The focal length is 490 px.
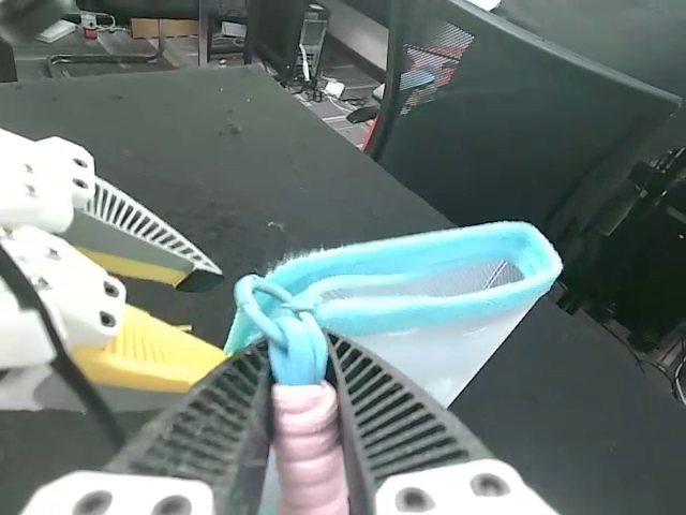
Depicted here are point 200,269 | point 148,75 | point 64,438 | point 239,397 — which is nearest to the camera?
point 239,397

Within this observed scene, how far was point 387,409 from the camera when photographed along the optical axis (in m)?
0.099

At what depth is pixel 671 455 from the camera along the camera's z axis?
1.300ft

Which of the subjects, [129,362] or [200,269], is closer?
[129,362]

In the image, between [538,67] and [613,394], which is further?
[538,67]

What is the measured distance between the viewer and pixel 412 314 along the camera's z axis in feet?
0.551

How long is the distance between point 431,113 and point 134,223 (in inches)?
26.75

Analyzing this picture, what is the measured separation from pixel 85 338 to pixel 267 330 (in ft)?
0.165

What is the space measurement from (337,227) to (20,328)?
39.4 cm

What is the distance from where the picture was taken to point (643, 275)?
4.192ft

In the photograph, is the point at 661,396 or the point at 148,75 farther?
the point at 148,75

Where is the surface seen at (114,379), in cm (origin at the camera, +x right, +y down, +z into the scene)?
(-6.3, 3.6, 13.9)

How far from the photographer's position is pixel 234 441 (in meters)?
0.092

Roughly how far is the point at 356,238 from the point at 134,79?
1.149 ft

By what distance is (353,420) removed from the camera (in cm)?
9.8

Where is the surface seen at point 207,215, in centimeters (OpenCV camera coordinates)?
(-12.4, -3.5, 46.5)

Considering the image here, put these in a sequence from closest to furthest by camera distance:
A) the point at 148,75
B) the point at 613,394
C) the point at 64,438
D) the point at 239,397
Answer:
the point at 239,397 < the point at 64,438 < the point at 613,394 < the point at 148,75

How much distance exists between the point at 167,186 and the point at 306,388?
1.342 feet

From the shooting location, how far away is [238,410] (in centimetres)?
9.9

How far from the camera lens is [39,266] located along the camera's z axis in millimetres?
123

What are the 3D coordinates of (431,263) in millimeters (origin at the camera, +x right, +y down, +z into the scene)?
(36, 4, 186)

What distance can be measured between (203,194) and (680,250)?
120.9 centimetres

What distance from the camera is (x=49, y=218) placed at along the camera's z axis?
14.8 cm
